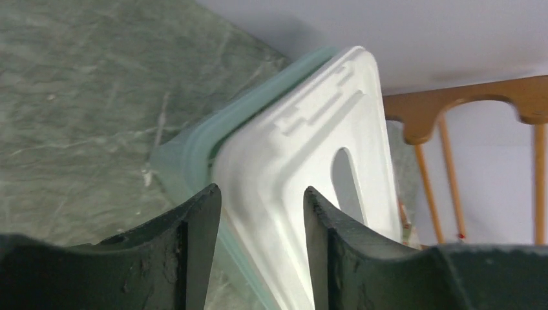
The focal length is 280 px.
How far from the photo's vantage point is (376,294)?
53 mm

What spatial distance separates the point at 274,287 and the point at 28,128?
9.21 inches

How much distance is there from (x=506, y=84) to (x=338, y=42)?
0.261m

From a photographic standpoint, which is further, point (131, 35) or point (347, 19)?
point (347, 19)

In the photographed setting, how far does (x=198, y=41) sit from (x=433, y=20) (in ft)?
0.900

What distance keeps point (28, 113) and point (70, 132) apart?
0.105ft

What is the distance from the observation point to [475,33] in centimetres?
32.5

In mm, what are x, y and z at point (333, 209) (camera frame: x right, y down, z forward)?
(23, 20, 107)

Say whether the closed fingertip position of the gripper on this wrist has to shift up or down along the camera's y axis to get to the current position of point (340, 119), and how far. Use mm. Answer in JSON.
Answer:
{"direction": "up", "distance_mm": 47}

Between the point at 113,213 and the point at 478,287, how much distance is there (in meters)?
0.304

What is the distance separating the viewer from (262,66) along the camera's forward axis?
1.335 ft

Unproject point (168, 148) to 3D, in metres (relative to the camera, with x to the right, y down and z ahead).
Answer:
(-0.104, -0.008, 0.275)

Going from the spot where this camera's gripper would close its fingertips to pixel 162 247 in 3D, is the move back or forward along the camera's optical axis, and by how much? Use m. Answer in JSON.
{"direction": "back", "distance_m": 0.078}

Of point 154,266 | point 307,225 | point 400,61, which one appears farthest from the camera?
point 400,61

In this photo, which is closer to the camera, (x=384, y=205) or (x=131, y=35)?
(x=131, y=35)

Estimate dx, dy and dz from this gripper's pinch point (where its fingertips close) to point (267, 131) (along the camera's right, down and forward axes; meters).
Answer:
(0.003, -0.033, 0.020)

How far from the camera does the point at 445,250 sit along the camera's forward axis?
34mm

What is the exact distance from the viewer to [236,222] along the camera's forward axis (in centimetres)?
16.0

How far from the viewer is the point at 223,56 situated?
358mm

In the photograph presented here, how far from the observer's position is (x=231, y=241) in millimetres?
179

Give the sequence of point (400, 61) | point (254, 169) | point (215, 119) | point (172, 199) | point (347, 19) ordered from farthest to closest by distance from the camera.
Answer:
point (400, 61) → point (347, 19) → point (172, 199) → point (215, 119) → point (254, 169)

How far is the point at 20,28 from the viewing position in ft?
0.729

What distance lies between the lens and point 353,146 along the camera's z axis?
0.245 metres

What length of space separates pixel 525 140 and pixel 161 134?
35.30 inches

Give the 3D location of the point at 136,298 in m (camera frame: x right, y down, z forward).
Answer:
(-0.030, 0.031, 0.060)

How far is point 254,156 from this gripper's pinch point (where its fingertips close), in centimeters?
2.2

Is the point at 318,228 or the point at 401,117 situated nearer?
the point at 318,228
